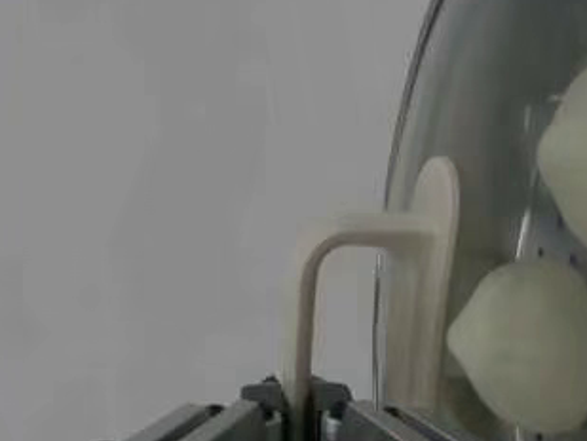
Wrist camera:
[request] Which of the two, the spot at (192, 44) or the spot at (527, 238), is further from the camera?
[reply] spot at (192, 44)
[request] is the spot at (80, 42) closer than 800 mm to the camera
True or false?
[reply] true
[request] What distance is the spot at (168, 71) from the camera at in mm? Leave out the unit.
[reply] 447
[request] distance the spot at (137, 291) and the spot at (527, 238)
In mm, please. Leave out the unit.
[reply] 280
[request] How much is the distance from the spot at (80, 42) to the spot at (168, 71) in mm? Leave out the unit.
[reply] 65
